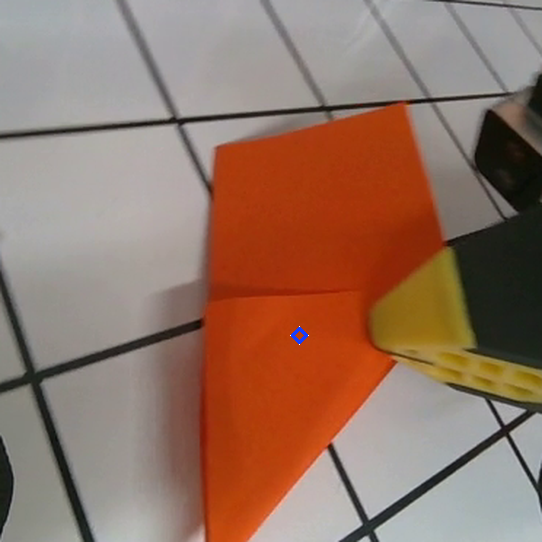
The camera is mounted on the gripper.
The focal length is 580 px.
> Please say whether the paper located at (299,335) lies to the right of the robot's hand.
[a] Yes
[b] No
[a] Yes
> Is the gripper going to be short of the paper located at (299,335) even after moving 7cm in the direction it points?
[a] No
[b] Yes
[b] Yes
